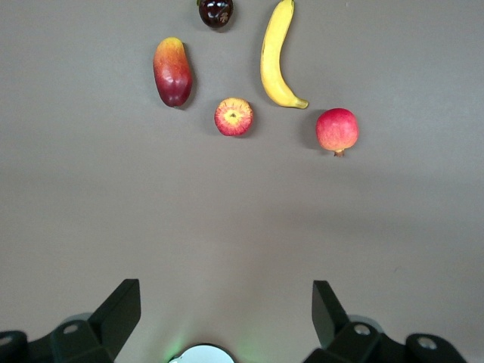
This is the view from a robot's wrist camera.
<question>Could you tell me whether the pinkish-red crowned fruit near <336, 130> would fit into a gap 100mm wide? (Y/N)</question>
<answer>Y</answer>
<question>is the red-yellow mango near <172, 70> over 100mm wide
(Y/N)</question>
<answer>N</answer>
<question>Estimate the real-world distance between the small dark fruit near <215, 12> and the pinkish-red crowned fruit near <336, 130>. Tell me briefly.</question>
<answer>About 291mm, straight-line.</answer>
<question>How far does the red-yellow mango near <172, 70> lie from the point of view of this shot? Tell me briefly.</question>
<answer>519mm, roughly.</answer>
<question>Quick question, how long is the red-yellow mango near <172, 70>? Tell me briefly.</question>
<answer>Roughly 117mm at its longest.</answer>
